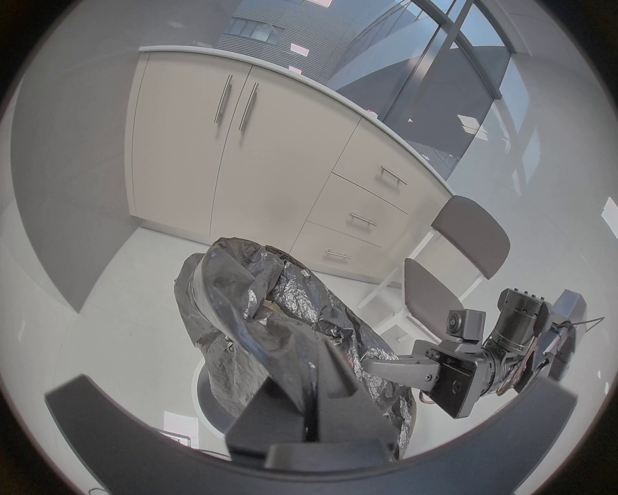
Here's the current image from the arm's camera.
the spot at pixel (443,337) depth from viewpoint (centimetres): 34.8
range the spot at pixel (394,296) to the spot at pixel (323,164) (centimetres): 111.0
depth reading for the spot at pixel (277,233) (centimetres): 72.0
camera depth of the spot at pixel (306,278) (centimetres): 19.1
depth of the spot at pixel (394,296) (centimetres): 118.4
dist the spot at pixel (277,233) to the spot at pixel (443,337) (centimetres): 70.5
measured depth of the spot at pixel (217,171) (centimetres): 50.7
